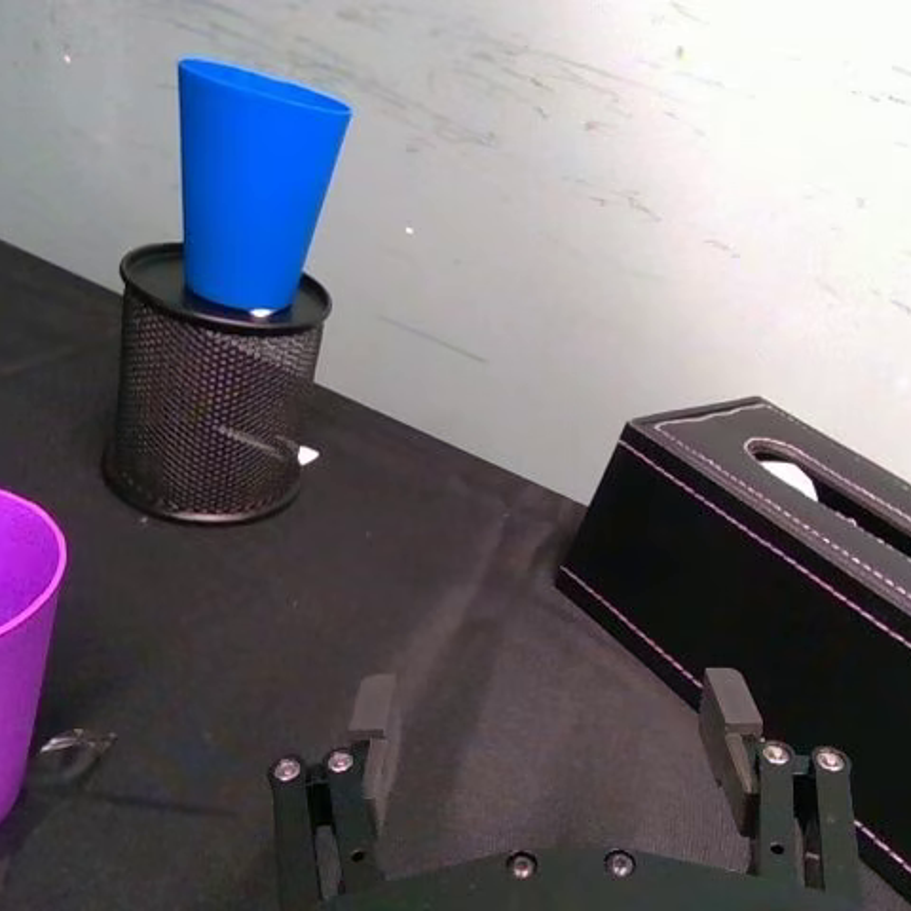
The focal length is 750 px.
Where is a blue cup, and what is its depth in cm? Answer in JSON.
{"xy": [262, 137], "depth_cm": 26.2}
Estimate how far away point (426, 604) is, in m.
0.328
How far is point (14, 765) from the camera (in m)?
0.187
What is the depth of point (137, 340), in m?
0.295
